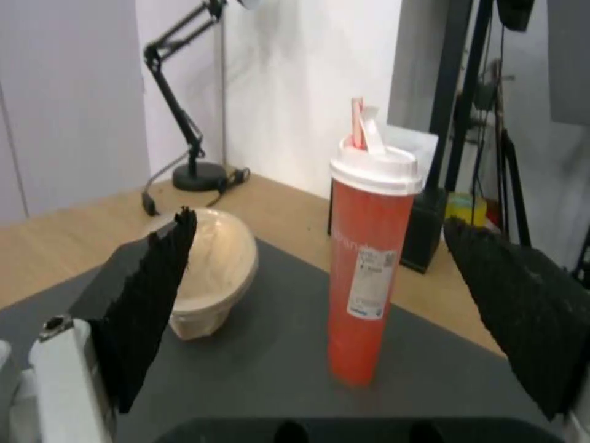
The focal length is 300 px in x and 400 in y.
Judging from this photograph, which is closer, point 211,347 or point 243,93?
point 211,347

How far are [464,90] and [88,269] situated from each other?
1237 millimetres

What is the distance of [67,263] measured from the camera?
0.469 m

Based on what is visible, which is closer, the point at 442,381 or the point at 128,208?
the point at 442,381

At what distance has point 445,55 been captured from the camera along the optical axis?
0.699 metres

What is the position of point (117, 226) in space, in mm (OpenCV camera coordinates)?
(-344, 7, 573)

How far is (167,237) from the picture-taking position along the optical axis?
0.099m

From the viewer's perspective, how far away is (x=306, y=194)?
0.823 m

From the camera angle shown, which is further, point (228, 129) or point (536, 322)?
point (228, 129)

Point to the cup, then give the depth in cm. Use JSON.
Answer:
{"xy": [370, 265], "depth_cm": 28.1}

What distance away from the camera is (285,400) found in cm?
30.7

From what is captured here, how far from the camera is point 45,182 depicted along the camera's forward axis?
0.957 metres

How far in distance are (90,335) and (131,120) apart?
1.253 meters

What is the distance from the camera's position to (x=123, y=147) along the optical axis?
1.128 meters

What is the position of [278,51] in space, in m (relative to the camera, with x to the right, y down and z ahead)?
(-0.047, -0.353, 0.825)

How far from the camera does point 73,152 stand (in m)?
1.004

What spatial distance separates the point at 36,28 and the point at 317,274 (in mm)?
1011

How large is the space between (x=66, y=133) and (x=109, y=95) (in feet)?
0.569
